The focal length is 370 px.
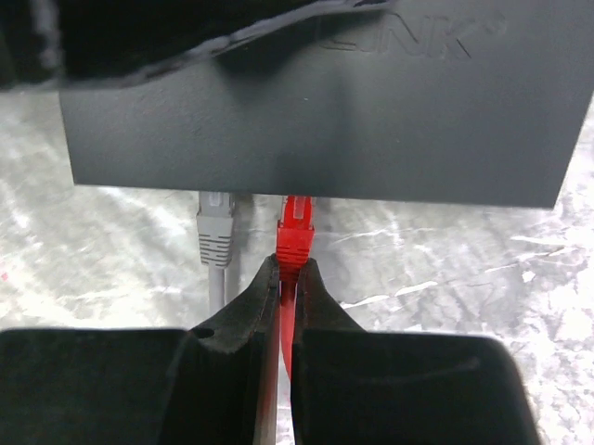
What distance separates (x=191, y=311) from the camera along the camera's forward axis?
16.7 centimetres

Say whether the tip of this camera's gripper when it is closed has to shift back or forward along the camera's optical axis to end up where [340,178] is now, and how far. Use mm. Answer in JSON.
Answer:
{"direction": "back", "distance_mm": 33}

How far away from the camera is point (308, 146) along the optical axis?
0.111 meters

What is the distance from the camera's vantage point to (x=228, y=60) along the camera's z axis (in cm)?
10.2

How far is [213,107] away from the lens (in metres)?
0.105

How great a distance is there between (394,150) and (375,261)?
6.1cm

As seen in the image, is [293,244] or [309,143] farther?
[293,244]

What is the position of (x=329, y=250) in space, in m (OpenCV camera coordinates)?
(0.011, 0.013, 0.156)

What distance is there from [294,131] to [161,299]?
0.103m

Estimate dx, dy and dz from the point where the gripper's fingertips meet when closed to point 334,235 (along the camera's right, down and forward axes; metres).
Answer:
(0.018, -0.012, 0.004)

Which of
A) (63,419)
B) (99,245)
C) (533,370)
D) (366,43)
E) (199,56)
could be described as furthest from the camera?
(533,370)

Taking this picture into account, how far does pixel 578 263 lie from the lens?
0.533 ft

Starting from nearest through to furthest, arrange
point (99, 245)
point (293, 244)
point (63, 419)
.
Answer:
point (63, 419) < point (293, 244) < point (99, 245)

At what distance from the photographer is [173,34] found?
0.182 ft

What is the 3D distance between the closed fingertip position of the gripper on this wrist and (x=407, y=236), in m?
0.051

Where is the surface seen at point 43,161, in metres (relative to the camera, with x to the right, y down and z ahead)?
(-0.100, -0.023, 0.139)

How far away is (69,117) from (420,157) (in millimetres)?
107

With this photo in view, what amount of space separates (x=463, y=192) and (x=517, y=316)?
91 millimetres

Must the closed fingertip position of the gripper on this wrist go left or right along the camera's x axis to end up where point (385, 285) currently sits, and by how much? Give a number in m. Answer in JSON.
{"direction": "right", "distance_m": 0.042}

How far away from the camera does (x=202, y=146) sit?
0.360 ft

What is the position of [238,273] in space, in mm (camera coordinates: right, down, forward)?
(-28, 23, 160)

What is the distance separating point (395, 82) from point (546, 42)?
0.043m

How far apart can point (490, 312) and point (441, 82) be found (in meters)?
0.117

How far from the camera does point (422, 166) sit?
116 millimetres

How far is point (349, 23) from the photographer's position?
0.322ft

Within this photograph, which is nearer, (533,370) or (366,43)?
(366,43)

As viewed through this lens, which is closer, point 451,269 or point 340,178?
point 340,178
